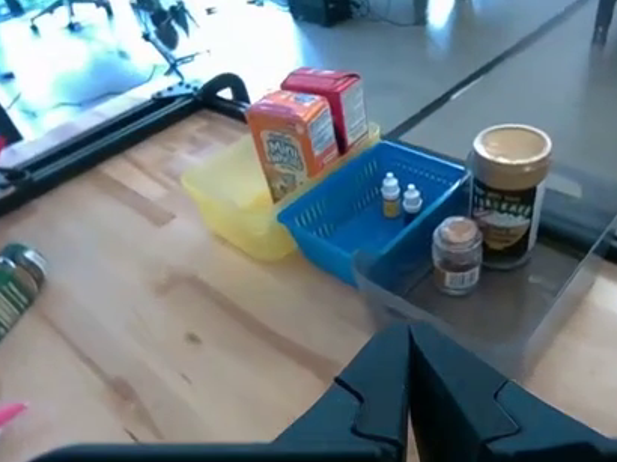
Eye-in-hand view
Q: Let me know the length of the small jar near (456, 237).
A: 65 millimetres.
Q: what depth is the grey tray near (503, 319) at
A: 401 millimetres.
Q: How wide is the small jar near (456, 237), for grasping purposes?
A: 38 millimetres.
